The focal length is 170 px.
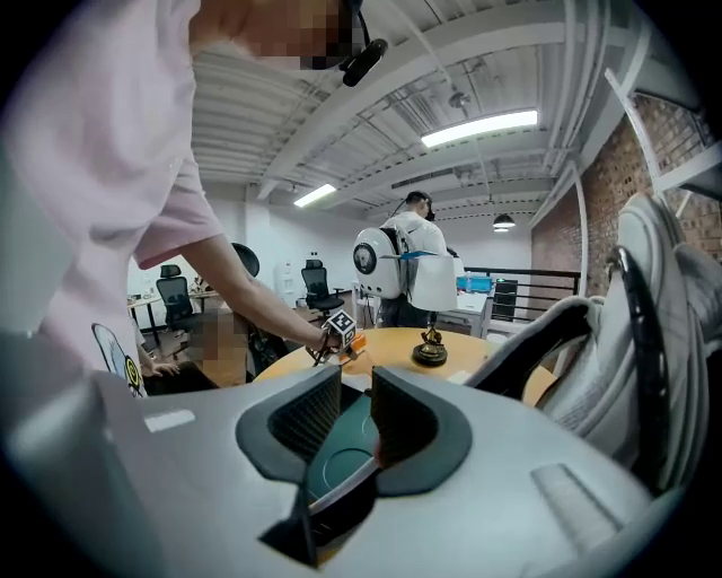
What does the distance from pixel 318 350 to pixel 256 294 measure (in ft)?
0.750

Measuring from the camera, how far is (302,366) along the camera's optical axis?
555 mm

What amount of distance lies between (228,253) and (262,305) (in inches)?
5.40

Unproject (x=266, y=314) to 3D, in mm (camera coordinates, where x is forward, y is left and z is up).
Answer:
(360, 218, -65)

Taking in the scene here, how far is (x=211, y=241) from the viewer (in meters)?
0.276

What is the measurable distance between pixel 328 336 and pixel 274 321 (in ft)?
0.520

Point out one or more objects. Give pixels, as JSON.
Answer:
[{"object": "container", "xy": [340, 450]}]

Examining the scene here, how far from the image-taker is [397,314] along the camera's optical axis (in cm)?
112.2

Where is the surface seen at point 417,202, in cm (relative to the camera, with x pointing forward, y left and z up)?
(115.8, -41.8, 61.9)

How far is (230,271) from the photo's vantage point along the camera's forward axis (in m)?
0.310

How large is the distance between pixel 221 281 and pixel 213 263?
0.041 metres

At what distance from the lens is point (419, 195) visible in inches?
45.68

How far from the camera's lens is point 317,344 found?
1.465ft

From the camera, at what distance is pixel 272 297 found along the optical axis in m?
0.385

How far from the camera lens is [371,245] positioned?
77.8 centimetres
